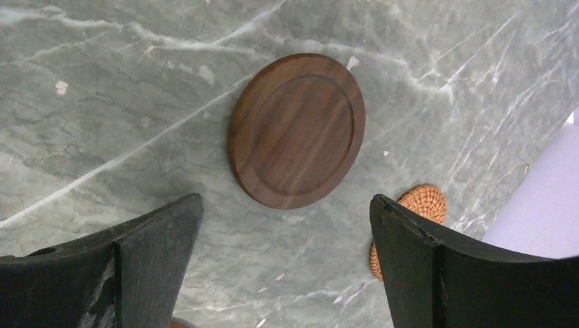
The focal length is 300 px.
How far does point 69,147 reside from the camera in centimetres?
11.5

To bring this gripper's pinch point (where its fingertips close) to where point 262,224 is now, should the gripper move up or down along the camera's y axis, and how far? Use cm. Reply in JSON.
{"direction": "down", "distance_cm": 1.9}

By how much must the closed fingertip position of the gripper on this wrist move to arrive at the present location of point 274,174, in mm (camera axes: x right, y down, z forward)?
(-5, -12, 16)

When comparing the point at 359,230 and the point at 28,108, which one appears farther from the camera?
the point at 359,230

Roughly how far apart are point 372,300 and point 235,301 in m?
0.157

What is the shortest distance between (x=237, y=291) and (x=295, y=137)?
0.107 meters

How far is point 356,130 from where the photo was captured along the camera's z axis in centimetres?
18.6

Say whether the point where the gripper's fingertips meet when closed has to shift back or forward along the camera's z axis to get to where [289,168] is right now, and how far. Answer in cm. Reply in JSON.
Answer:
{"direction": "forward", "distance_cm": 2.0}

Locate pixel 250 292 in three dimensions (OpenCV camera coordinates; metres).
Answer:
(-0.029, 0.086, 0.196)

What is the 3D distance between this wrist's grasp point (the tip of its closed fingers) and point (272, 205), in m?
0.023

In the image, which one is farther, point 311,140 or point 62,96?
point 311,140

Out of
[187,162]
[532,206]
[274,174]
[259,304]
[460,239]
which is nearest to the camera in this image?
[460,239]

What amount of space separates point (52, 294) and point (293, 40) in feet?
0.444

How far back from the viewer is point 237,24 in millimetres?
133

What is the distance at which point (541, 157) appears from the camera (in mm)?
444

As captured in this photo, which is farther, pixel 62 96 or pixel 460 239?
pixel 62 96

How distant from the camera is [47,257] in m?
0.066

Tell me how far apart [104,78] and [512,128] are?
37.3cm

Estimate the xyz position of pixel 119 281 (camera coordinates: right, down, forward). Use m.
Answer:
(-0.050, 0.034, 0.083)

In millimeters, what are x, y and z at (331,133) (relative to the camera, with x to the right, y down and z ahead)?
(22, -17, 176)

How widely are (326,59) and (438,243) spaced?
0.110 m

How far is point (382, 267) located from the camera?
0.128 metres

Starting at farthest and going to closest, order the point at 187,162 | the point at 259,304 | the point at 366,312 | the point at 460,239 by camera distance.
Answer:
the point at 366,312
the point at 259,304
the point at 187,162
the point at 460,239

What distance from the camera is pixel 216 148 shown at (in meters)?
0.148

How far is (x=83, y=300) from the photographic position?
69mm

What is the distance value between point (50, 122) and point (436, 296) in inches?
5.62

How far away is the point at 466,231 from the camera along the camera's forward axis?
352 millimetres
